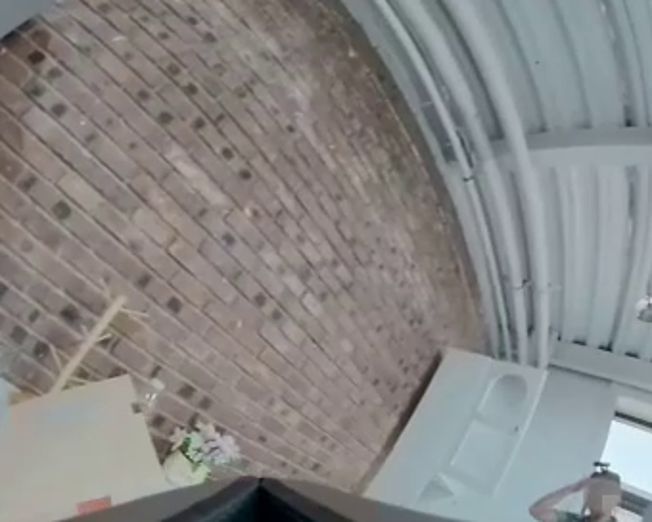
Q1. Determine whether point (160,110) or point (269,77) is closer to the camera.
A1. Point (160,110)

Q2. the camera and point (342,390) more than 680 mm apart? True or false?
A2. True

Q3. For this image, is point (129,275) less than 300 mm away from the camera? True or false?
A3. False

Q4. How far into the scene is point (313,325), counting from the camera?
A4. 1019 mm

Q5. Work out how far point (371,181) is from the camera's viewpoint.
A5. 1245 mm

